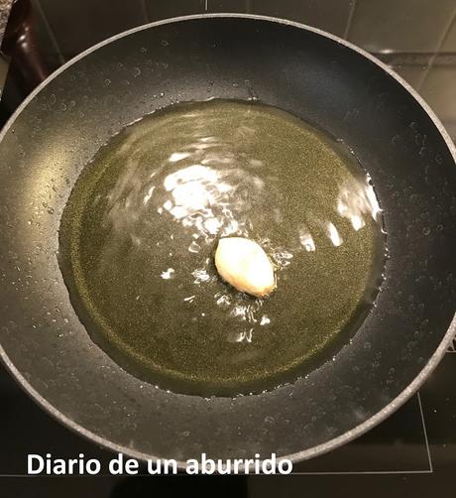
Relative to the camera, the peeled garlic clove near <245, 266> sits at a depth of 355 mm.
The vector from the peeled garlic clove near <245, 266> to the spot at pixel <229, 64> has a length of 109 mm.
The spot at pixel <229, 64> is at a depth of 404 mm.
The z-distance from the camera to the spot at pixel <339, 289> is 371 mm.
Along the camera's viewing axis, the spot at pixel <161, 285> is 371 mm out.
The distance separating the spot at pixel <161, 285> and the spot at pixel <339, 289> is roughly 80 mm.
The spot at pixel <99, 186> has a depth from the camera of 393 mm.
